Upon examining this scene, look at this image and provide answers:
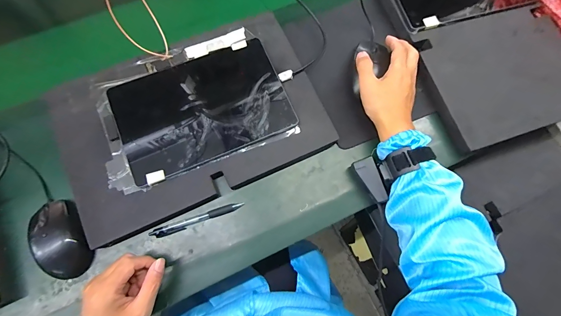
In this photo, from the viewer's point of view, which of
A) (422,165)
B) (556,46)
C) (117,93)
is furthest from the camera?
(556,46)

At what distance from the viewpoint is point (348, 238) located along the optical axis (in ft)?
3.01

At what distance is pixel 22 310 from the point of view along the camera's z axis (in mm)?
376

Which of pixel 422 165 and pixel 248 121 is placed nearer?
pixel 422 165

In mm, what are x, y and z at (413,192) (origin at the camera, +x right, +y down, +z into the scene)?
(176, 45, 373)

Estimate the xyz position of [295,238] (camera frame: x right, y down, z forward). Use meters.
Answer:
(0.022, 0.120, 0.417)

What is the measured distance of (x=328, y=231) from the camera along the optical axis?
1118 millimetres

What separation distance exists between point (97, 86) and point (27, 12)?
1.229 ft

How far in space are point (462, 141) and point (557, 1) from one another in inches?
12.28

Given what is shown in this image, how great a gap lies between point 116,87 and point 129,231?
8.52 inches

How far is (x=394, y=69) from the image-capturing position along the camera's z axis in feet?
1.38

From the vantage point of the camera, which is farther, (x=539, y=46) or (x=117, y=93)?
(x=539, y=46)

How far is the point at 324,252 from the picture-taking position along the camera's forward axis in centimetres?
111.2

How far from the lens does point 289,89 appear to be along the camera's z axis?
44.5 centimetres

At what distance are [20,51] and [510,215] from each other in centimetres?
93.1

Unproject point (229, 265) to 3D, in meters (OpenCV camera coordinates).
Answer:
(-0.074, 0.154, 0.404)

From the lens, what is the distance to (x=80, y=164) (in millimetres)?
423

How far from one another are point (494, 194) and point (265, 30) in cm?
51.0

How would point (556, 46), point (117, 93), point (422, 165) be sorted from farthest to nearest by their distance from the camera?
point (556, 46), point (117, 93), point (422, 165)

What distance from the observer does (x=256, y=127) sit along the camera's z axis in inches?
16.61

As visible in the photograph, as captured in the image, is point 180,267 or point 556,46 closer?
point 180,267

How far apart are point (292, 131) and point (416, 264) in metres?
0.25

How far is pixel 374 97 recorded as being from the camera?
411mm
